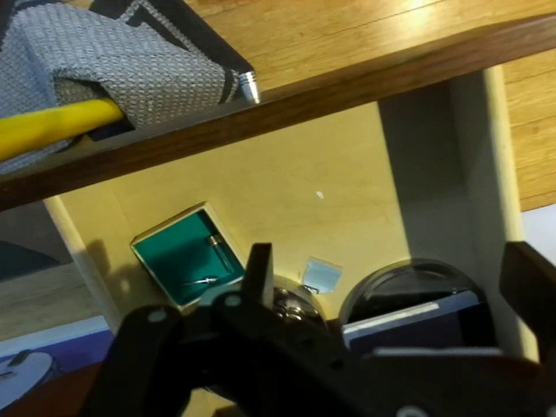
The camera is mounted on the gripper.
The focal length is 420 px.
**Let me know how far beyond the green-lined box at (183, 255) the surface at (531, 80) sits along the viewing direction. Use a full sentence.**
Along the viewing axis, the surface at (531, 80) lies beyond the green-lined box at (183, 255) by 97.6cm.

**How far is the dark round dish at (420, 284) from me, looking through this camera? Use a full sentence.**
Looking through the camera, the dark round dish at (420, 284) is about 37.0cm away.

**From the dark round dish at (420, 284), how far is the green-lined box at (183, 255)? Use a full sentence.**
Going straight from the dark round dish at (420, 284) to the green-lined box at (183, 255) covers 20.9cm.

**ok so the surface at (165, 23) and the surface at (137, 222), which one is further away from the camera in this shot
Use a full sentence.**
When the surface at (165, 23) and the surface at (137, 222) are compared by camera distance, the farther is the surface at (165, 23).

**Tell me how far into the scene the surface at (230, 278) sits, measured from the camera. Use a full sentence.**
The surface at (230, 278) appears at a camera distance of 36.8cm.

**How far away from the viewer does the surface at (409, 155) sit? Use a full sentence.**
Relative to the camera, the surface at (409, 155) sits at a depth of 33.3cm.

**Please report the distance between the lens and the surface at (419, 280). Use a full sentence.**
The surface at (419, 280) is at a depth of 37.0cm.

